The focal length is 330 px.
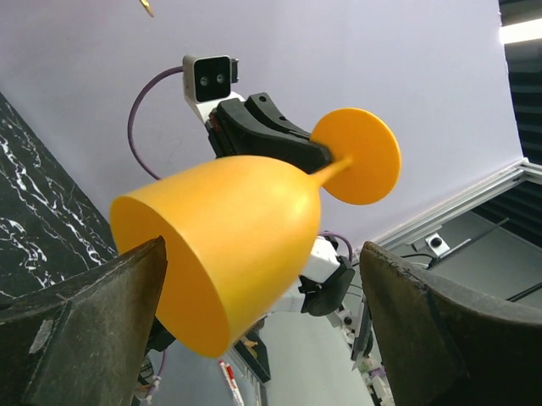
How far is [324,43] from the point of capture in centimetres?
67.5

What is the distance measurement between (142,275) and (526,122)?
3.31 meters

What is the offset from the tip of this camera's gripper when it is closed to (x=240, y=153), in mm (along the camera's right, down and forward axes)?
(-21, -66, 152)

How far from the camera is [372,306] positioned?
125 mm

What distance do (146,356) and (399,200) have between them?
2.200ft

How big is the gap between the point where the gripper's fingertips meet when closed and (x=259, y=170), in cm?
3.5

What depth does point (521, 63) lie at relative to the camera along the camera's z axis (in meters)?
2.32

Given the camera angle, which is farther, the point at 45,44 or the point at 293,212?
the point at 45,44

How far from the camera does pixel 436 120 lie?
2.514 feet

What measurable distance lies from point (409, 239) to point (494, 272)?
304.0 cm

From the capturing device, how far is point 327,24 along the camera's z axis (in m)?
0.66

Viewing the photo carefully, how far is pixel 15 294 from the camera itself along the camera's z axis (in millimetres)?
430

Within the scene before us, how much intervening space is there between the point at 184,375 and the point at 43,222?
0.41m

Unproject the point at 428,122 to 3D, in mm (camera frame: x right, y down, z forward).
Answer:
(382, -193, 766)

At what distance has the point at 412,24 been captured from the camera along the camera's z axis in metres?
0.68

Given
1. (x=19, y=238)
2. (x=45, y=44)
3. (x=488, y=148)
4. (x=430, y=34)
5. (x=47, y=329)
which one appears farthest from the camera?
(x=488, y=148)

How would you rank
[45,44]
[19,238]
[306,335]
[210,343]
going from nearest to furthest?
[210,343] < [19,238] < [45,44] < [306,335]

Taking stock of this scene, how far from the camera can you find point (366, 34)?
676 millimetres

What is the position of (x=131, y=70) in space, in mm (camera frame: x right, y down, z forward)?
(-269, -272, 665)

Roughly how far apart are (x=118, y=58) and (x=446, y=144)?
758mm

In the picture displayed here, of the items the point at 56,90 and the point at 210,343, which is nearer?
the point at 210,343

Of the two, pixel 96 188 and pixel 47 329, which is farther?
pixel 96 188

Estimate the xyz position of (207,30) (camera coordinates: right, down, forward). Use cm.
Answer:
(-11.5, -34.7, 65.2)

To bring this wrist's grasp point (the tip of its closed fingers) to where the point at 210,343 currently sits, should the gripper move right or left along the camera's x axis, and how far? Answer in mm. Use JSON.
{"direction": "left", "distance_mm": 20}

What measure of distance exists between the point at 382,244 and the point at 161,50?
2.230ft

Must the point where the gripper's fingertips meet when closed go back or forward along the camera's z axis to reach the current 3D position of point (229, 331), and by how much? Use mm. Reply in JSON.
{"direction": "back", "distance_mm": 29}

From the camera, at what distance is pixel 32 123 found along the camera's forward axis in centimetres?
66.1
